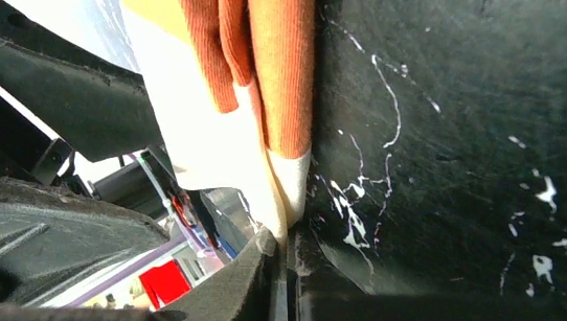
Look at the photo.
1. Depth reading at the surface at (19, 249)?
156 mm
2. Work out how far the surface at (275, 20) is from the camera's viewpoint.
75 mm
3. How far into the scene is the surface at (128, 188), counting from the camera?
415 mm
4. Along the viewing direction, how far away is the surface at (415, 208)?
83 mm
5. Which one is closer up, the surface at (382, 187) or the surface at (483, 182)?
The surface at (483, 182)
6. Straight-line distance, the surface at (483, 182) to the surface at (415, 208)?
21 mm
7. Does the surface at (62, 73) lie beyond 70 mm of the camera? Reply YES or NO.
YES
